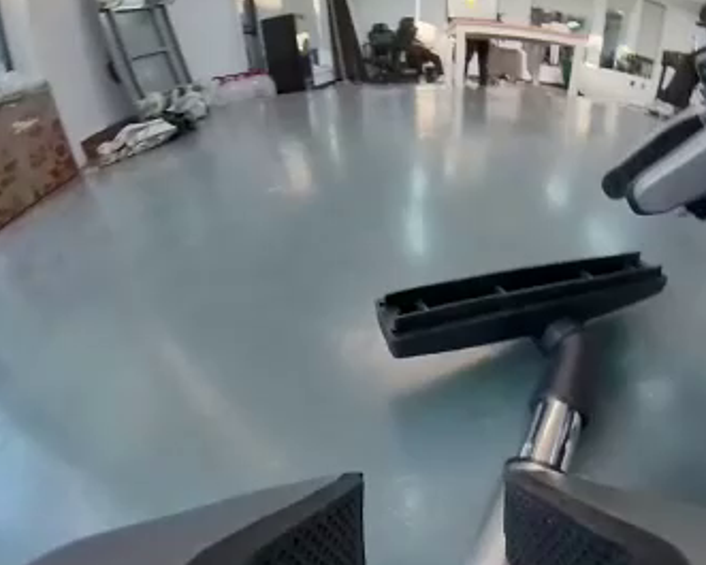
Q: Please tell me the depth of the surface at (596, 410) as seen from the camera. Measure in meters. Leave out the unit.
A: 0.196
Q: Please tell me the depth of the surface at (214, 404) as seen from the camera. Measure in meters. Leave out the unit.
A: 0.256
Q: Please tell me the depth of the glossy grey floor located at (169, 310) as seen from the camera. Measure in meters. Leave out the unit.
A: 0.369
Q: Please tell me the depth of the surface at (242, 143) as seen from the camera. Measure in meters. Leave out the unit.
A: 1.065
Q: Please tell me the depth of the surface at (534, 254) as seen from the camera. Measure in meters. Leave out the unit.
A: 0.361
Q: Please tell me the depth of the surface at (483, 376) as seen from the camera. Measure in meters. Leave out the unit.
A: 0.239
